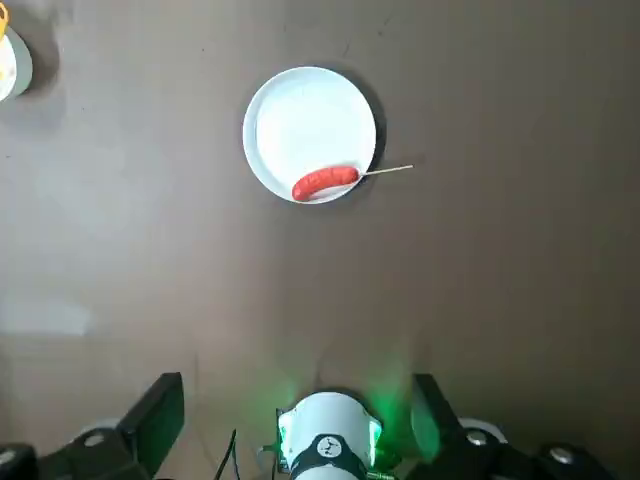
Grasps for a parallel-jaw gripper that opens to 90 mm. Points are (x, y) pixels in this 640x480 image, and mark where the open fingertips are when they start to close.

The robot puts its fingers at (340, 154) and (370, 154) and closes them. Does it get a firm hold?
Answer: No

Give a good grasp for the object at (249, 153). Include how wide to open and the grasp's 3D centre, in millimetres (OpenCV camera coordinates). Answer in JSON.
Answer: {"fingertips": [[315, 211], [316, 156]], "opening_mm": 80, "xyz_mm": [-8, -83, 566]}

